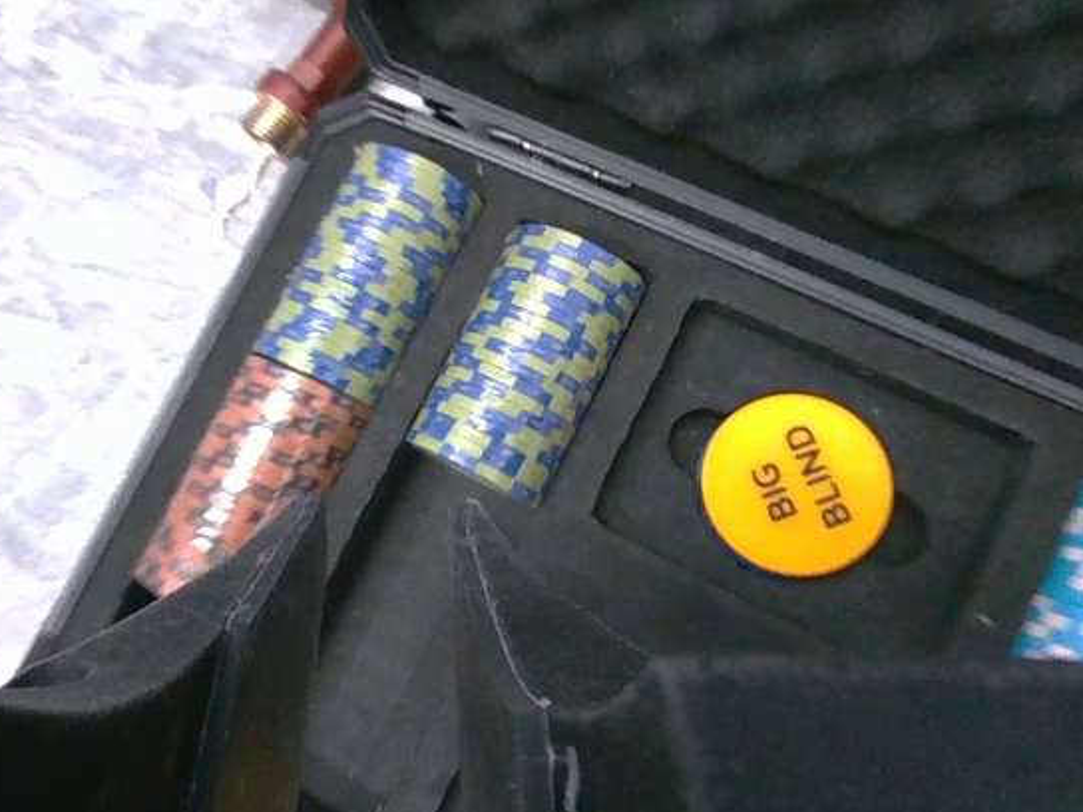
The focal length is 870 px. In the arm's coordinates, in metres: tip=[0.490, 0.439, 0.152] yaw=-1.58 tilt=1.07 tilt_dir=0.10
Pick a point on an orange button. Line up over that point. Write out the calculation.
Orange button: at (795, 470)
Going straight down, the gripper lands at: (480, 543)
Error right in the picture ≈ 0.090 m
Error up in the picture ≈ 0.017 m
Picture right, in the arm's axes = (cos(yaw), sin(yaw)) = (cos(-1.58), sin(-1.58)) = (-0.009, -1.000)
Picture up, in the arm's axes = (-sin(yaw), cos(yaw)) = (1.000, -0.009)
Move = error right × picture right + error up × picture up = 0.090 × (-0.009, -1.000) + 0.017 × (1.000, -0.009) = (0.016, -0.090) m
Goal = tip + move = (0.490, 0.439) + (0.016, -0.090) = (0.506, 0.349) m
Distance to move = √(0.016² + (-0.090)²) = 0.091 m
Lined up already (within 0.02 m)? 0.091 ≥ 0.02, so no
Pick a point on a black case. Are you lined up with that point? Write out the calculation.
Black case: at (1012, 391)
Going straight down, the gripper lands at: (480, 543)
Error right in the picture ≈ 0.141 m
Error up in the picture ≈ 0.035 m
Picture right, in the arm's axes = (cos(yaw), sin(yaw)) = (cos(-1.58), sin(-1.58)) = (-0.009, -1.000)
Picture up, in the arm's axes = (-sin(yaw), cos(yaw)) = (1.000, -0.009)
Move = error right × picture right + error up × picture up = 0.141 × (-0.009, -1.000) + 0.035 × (1.000, -0.009) = (0.034, -0.141) m
Goal = tip + move = (0.490, 0.439) + (0.034, -0.141) = (0.524, 0.298) m
Distance to move = √(0.034² + (-0.141)²) = 0.145 m
Lined up (within 0.02 m)? 0.145 ≥ 0.02, so no
